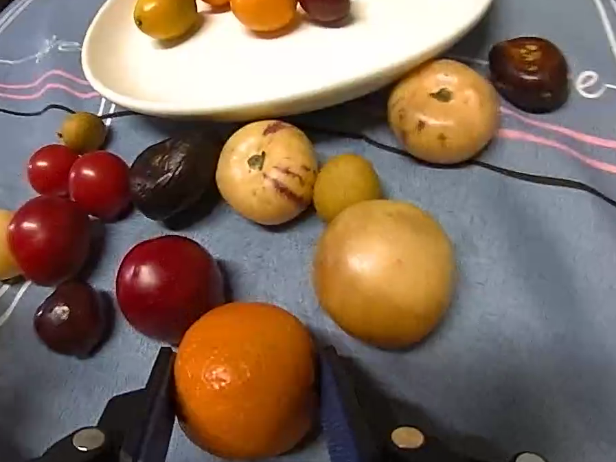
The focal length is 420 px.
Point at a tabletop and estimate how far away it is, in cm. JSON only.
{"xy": [564, 353], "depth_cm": 10.8}
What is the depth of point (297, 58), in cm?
20.2
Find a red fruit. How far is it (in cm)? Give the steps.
Location: (167, 287)
Edge pixels: (127, 322), (205, 249)
Apparent size = sqrt((205 - 127)^2 + (322 - 249)^2) = 107 px
Actual size: about 3.8 cm
Depth = focal length * actual size / apparent size = 420 * 3.8 / 107 = 14.9 cm
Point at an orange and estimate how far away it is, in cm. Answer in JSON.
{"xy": [246, 379], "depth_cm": 10.0}
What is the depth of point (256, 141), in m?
0.16
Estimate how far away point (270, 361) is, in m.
0.10
